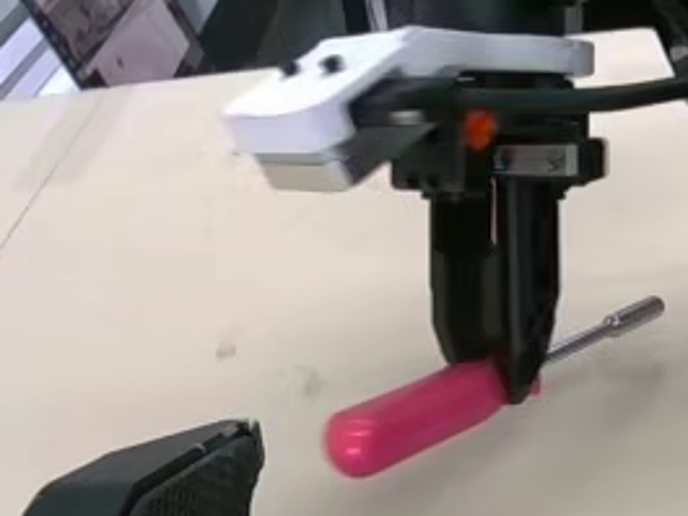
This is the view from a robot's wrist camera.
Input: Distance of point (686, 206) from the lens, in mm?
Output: approximately 508 mm
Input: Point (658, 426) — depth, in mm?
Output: approximately 374 mm
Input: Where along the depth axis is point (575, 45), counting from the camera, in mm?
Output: approximately 320 mm
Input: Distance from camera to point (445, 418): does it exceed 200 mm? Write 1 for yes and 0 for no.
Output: 1
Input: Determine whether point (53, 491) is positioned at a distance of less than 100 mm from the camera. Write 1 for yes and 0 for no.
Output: 1
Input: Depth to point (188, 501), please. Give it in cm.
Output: approximately 8.5 cm
